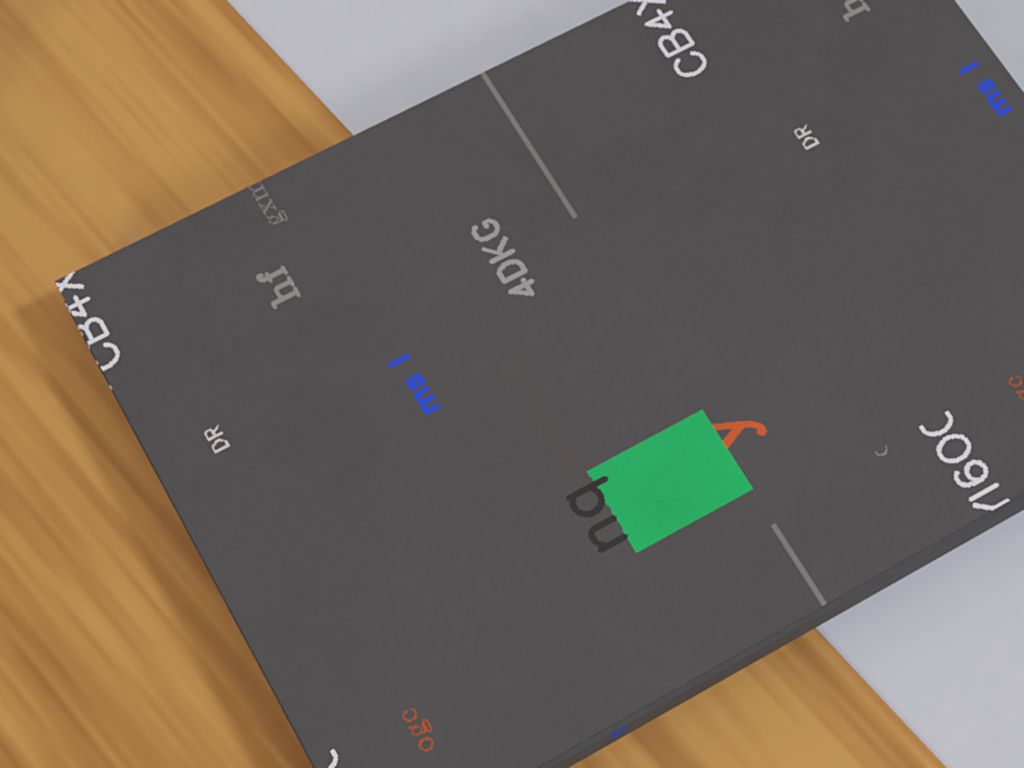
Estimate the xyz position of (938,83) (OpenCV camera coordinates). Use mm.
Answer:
(80, -56, 397)

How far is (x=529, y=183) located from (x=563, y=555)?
0.235ft

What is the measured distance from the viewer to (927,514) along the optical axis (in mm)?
365

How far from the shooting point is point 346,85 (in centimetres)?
40.7

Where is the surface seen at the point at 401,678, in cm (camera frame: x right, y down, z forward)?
(-1.8, 4.9, 35.3)

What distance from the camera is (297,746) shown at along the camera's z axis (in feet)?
1.18

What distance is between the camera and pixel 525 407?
37.2 centimetres

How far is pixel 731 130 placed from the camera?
1.289 ft

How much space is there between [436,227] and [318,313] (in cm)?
2.7

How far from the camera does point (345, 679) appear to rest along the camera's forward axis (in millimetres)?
353

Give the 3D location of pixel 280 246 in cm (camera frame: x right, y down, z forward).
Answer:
(-4.2, -2.5, 38.3)

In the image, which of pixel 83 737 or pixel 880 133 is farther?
pixel 880 133

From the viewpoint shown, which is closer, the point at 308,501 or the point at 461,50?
the point at 308,501

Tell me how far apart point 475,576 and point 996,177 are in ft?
0.40

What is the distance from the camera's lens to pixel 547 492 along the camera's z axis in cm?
36.6

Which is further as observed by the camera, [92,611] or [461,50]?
[461,50]

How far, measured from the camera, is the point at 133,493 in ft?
1.23

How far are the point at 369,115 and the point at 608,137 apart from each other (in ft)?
0.15

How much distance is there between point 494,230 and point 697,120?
0.04m

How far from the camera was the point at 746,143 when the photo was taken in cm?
39.2

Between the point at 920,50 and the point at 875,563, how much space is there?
0.336ft
